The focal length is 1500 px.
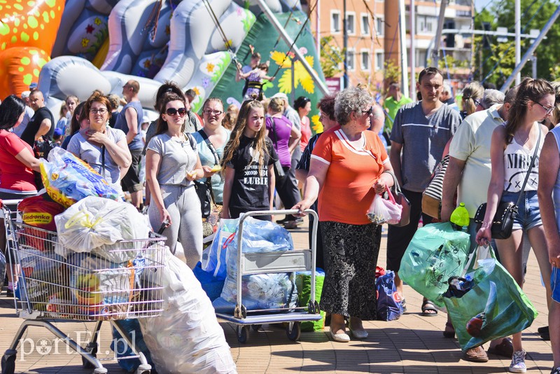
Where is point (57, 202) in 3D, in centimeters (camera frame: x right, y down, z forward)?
(-137, 10, 925)

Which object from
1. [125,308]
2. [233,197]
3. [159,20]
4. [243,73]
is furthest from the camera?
[159,20]

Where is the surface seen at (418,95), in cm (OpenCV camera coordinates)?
(192, -126, 2070)

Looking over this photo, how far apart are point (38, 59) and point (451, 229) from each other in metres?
24.7

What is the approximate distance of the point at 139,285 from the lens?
8.95 m

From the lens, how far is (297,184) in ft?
73.1

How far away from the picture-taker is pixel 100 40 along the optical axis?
1647 inches

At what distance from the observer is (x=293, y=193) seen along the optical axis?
21.7m

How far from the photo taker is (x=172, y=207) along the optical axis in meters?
12.0

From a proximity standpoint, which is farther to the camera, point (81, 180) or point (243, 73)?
point (243, 73)

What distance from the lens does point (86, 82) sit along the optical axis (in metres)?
31.2

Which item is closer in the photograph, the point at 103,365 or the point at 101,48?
the point at 103,365

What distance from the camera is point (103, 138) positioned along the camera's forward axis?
12.5m

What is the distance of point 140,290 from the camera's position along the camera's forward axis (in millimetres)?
8924

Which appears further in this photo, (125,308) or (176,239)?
(176,239)

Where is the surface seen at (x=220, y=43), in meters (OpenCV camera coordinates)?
(-1.40, -3.38, 35.39)

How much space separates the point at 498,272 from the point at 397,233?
3.87 m

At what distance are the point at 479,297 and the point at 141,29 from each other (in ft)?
92.3

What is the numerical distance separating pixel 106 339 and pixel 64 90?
65.2 ft

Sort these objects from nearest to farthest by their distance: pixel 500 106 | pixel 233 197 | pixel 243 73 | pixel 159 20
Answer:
pixel 500 106 → pixel 233 197 → pixel 243 73 → pixel 159 20

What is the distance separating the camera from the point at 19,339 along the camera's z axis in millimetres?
9496

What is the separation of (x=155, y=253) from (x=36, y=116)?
790 centimetres

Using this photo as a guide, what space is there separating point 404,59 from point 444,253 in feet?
49.5
